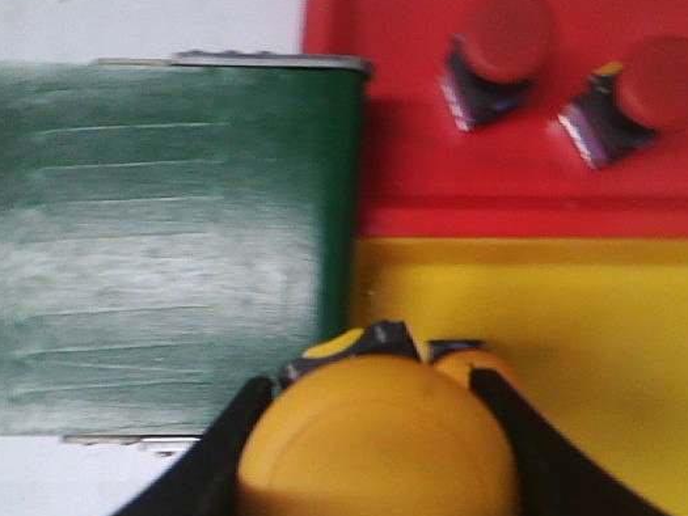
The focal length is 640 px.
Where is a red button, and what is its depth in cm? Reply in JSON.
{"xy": [666, 80], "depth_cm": 25.1}
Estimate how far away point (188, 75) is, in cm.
26.3
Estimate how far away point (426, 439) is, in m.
0.084
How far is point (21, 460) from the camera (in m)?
0.324
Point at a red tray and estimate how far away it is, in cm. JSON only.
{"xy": [509, 178], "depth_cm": 32.6}
